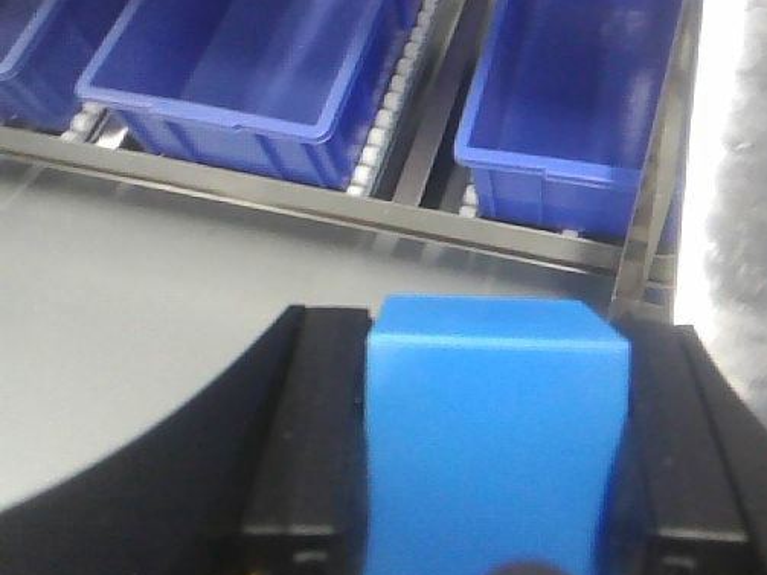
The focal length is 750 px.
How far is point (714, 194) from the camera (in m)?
0.30
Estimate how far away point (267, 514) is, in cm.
7.6
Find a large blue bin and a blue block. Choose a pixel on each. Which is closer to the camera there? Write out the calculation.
Large blue bin: at (246, 58), depth ≈ 106.1 cm
Blue block: at (496, 397), depth ≈ 9.3 cm
Comparison: 9.3 < 106.1
Closer to the camera: blue block
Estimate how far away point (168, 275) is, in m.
0.99
